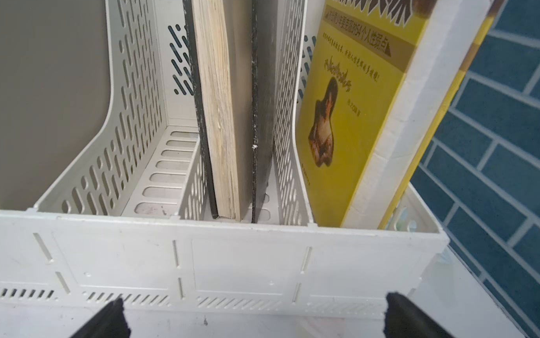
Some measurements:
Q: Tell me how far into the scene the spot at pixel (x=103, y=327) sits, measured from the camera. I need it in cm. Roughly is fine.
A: 8 centimetres
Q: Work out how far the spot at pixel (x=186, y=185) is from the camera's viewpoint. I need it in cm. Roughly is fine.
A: 19 centimetres
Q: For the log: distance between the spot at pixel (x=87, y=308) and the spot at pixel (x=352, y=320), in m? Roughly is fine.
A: 0.20 metres
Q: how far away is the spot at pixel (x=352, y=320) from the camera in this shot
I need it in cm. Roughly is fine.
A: 22 centimetres
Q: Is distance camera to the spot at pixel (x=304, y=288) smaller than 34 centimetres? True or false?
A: true
